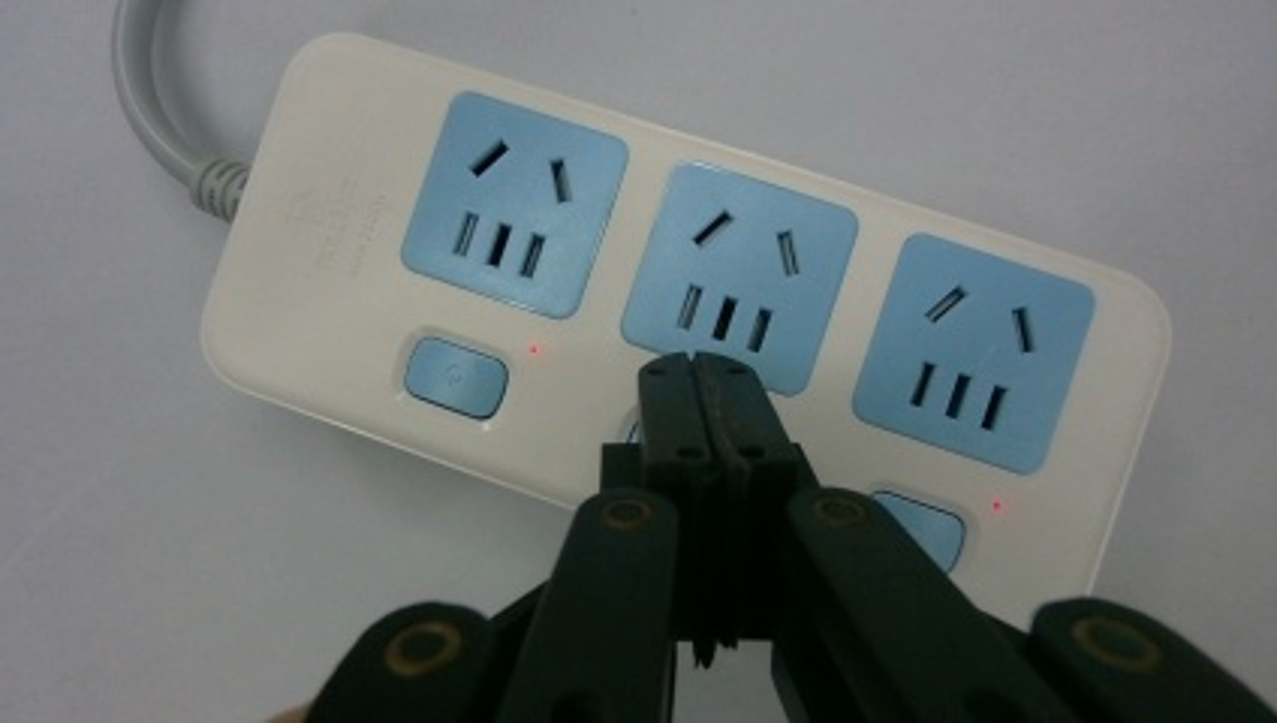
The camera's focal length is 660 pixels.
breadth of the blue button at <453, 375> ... 0.011 meters
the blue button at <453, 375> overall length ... 0.019 meters
